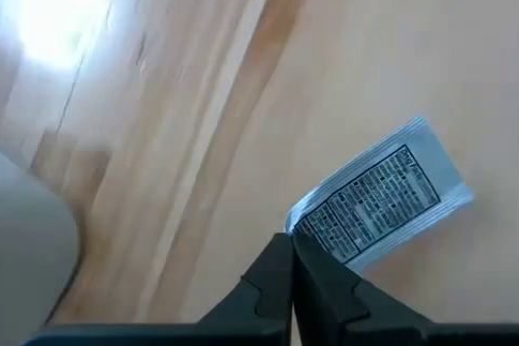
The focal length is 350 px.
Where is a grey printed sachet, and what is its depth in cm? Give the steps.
Pixel: (380, 204)
Edge pixels: (347, 163), (400, 243)
Size in the image = √((400 - 347)² + (243 - 163)²) = 96 px
Physical size ≈ 3.0 cm
Depth = focal length · physical size / size in the image = 350 · 3.0 / 96 = 10.9 cm
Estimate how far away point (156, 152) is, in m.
0.144
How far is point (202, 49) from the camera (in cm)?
14.4
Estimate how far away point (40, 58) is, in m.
0.171
